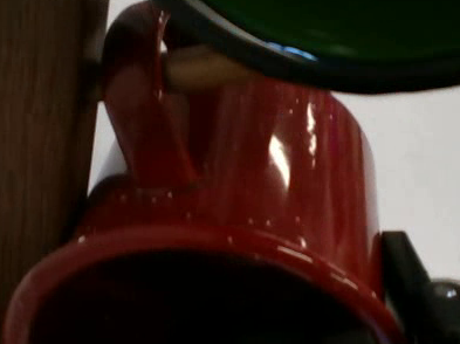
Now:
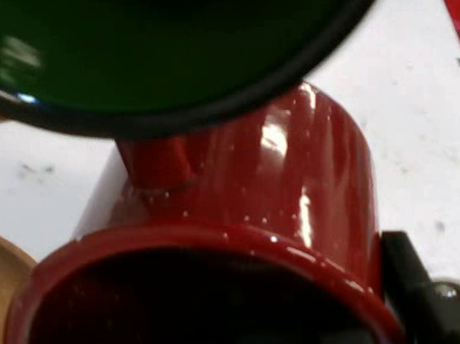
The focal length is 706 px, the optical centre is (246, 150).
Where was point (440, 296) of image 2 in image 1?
on the gripper
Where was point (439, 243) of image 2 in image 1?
out of view
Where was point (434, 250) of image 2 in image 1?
out of view
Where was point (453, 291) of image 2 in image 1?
on the gripper
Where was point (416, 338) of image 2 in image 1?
on the gripper
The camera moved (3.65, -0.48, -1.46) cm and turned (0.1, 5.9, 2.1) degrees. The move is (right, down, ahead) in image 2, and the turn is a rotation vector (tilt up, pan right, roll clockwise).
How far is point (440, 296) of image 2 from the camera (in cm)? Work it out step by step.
In image 1: it moves with the camera, so can't triangulate
Estimated depth ≈ 13.6 cm
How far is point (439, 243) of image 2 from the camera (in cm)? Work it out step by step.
In image 1: out of view, so can't triangulate
Estimated depth ≈ 41.3 cm
